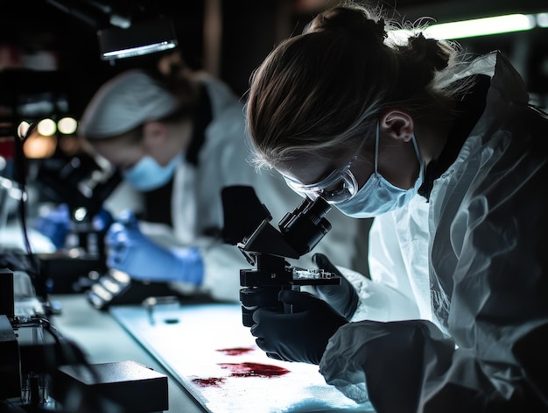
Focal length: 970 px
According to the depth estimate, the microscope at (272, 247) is 1.33 m from the camera.
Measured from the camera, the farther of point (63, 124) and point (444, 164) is point (63, 124).
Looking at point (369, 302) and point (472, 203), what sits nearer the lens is point (472, 203).
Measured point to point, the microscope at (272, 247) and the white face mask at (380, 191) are 0.19 m apart.
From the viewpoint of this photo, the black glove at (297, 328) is 1.34 m away.
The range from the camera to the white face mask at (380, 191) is 1.40 m.
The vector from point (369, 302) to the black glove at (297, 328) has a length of 0.27 m.
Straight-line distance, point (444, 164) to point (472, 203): 0.12 m.
